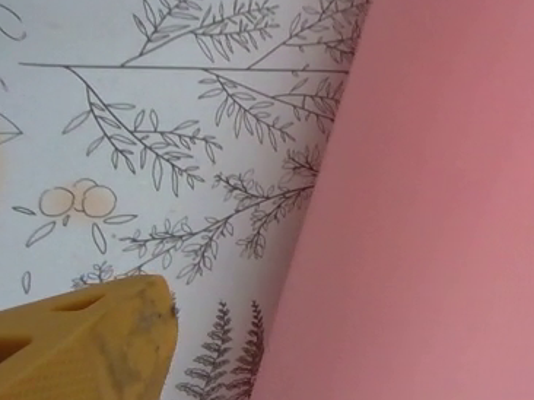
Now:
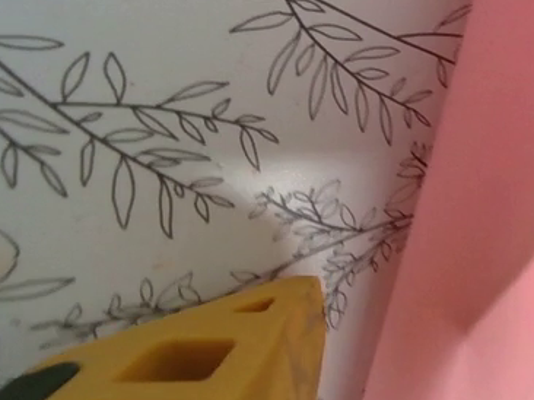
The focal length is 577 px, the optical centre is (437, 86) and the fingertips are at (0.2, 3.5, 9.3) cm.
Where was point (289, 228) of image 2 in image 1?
[231, 194]
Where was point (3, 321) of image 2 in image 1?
[109, 235]
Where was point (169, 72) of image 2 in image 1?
[174, 116]
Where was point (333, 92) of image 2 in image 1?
[245, 124]
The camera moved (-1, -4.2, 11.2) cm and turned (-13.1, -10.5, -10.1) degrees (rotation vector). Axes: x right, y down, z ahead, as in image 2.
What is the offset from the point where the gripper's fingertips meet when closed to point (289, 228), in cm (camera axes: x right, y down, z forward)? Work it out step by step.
In image 1: (231, 194)
Lens distortion: small
With the camera's turn undone = (231, 194) rotated by (13.1, 10.5, 10.1) degrees = (342, 33)
Disparity in y = 33 - 228 = -195 px
Pixels from centre = 33 - 86 = -53 px
Depth = (focal length · move down - pixels from centre · move ahead) / disparity = (577 · (-4.2) - (-53) · 11.2) / (-195) = (-2423.4 - (-593.6)) / (-195) = -1829.8 / (-195) = 9.4 cm
Right of the camera = (x - centre x) · depth / focal length = (289 - 437) · 9.4 / 577 = -2.4 cm
Down from the camera = (y - centre y) · depth / focal length = (228 - 86) · 9.4 / 577 = 2.3 cm
Offset = (right, down, depth) - fingertips = (-2.4, 2.3, 9.4) - (0.2, 3.5, 9.3) = (-2.6, -1.2, 0.1) cm
If I closed now, would that point be between the fingertips? maybe
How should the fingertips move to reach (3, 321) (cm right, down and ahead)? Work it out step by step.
In image 1: (109, 235)
Lens distortion: small
With the camera's turn undone = (109, 235) rotated by (13.1, 10.5, 10.1) degrees = (234, 49)
Disparity in y = 49 - 321 = -272 px
Pixels from centre = 49 - 86 = -37 px
Depth = (focal length · move down - pixels from centre · move ahead) / disparity = (577 · (-4.2) - (-37) · 11.2) / (-272) = (-2423.4 - (-414.4)) / (-272) = -2009 / (-272) = 7.4 cm
Right of the camera = (x - centre x) · depth / focal length = (3 - 437) · 7.4 / 577 = -5.6 cm
Down from the camera = (y - centre y) · depth / focal length = (321 - 86) · 7.4 / 577 = 3.0 cm
Offset = (right, down, depth) - fingertips = (-5.6, 3.0, 7.4) - (0.2, 3.5, 9.3) = (-5.8, -0.5, -1.9) cm
If I closed now, would that point be between the fingertips? no
